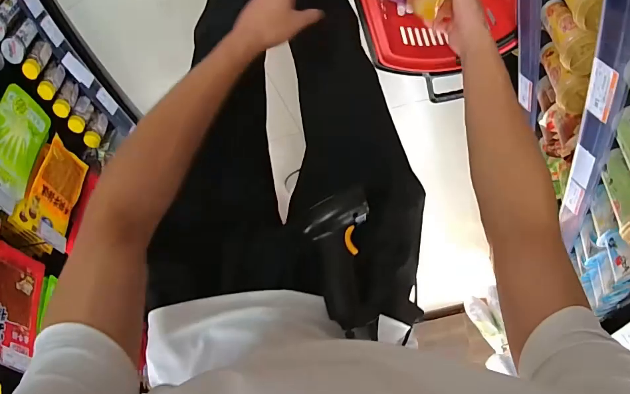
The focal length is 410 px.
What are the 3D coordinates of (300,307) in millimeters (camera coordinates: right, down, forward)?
(-20, 121, 439)

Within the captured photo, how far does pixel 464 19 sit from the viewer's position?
0.46 meters

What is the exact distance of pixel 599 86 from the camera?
39.2cm

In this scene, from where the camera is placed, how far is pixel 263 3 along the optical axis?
448mm

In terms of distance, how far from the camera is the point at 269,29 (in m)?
0.43

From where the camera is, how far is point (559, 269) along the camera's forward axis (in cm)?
30.2

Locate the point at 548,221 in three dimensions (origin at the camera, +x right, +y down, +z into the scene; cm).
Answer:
(21.7, 2.7, 34.0)

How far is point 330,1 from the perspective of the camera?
78.1cm

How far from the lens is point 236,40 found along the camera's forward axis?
424 millimetres

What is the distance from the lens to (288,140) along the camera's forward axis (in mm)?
948

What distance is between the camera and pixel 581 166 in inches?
20.86
